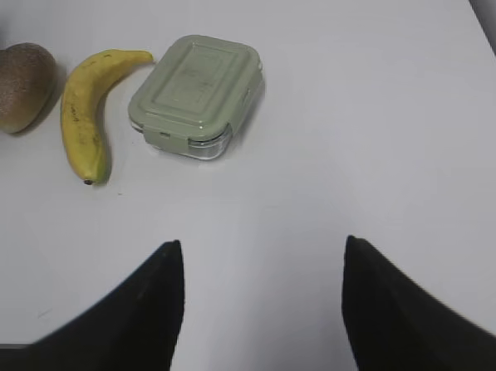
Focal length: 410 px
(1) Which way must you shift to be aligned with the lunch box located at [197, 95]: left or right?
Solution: Should be left.
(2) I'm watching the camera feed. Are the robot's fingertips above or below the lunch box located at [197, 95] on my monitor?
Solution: In the image, the robot's fingertips are below the lunch box located at [197, 95].
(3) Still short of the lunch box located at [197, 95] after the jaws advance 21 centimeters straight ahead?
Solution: yep
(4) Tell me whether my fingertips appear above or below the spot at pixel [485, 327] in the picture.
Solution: The fingertips appear above the spot at pixel [485, 327] in the picture.
